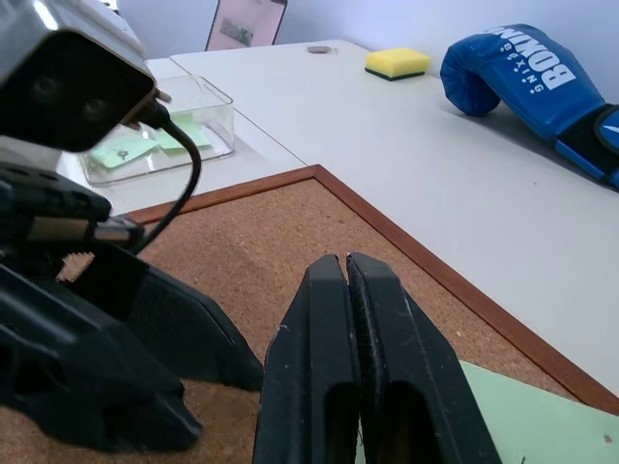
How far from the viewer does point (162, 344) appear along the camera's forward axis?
0.128m

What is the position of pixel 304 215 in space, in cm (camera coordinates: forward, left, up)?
(30.5, 0.2, 1.4)

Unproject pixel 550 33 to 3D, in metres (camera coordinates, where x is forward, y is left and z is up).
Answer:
(0.523, -0.339, 0.277)

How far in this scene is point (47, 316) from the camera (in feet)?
0.250

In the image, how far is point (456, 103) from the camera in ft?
1.747

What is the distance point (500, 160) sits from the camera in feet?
1.399

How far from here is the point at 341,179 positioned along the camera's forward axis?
14.70 inches

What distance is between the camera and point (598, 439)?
0.579 feet

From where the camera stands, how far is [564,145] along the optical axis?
42.7 cm

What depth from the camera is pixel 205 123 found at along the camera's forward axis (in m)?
0.403

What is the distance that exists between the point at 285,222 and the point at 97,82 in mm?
193

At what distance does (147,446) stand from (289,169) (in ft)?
1.058

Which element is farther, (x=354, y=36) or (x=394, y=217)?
(x=354, y=36)

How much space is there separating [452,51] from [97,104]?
1.650 ft

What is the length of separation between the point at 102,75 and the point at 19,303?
6.8 cm

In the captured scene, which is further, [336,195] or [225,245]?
[336,195]

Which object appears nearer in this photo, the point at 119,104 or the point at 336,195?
the point at 119,104

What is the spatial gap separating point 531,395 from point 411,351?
6.93 inches

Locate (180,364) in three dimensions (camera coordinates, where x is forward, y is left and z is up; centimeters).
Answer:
(12.7, 4.2, -4.5)

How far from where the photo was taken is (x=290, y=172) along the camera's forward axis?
0.353 m

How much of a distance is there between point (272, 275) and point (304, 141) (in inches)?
9.09

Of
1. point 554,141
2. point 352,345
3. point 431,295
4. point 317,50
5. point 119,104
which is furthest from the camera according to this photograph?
point 317,50

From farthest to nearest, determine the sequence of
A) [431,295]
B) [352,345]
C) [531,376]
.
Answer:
[431,295], [531,376], [352,345]
